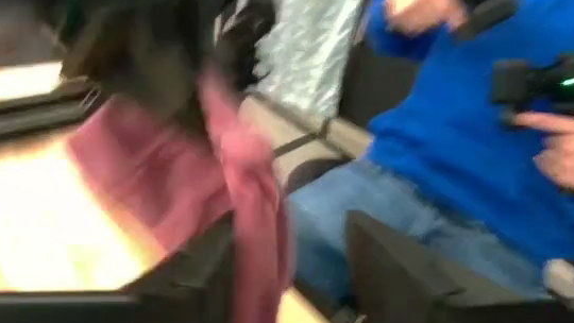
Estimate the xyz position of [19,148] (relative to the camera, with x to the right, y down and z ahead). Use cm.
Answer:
(-31.3, -1.6, 38.7)

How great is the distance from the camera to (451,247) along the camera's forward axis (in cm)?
55.9

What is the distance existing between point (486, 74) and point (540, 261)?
307mm

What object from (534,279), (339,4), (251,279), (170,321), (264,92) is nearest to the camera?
(170,321)

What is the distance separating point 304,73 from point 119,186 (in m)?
2.54

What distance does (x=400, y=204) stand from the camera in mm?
613

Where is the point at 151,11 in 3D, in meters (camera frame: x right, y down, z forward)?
(-0.049, -0.054, 0.122)

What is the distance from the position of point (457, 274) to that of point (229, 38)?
62.7cm

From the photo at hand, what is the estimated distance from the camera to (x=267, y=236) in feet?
0.31

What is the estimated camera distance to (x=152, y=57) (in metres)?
0.14

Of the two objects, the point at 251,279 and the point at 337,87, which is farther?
the point at 337,87

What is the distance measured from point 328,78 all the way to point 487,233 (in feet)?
6.63

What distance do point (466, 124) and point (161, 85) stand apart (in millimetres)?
591

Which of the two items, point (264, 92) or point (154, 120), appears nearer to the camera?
point (154, 120)

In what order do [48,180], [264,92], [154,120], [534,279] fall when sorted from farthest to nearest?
[264,92] > [534,279] > [48,180] > [154,120]

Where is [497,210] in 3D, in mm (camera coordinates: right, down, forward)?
(345, 81, 573)

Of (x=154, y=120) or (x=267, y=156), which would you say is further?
(x=154, y=120)

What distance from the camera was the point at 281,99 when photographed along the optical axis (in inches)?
108.72

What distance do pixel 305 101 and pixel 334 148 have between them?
1.780 ft

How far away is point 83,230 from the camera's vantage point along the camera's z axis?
0.32m

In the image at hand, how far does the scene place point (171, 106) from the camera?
145mm

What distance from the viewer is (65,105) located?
0.47 metres

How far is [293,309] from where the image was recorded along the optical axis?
12.07 inches
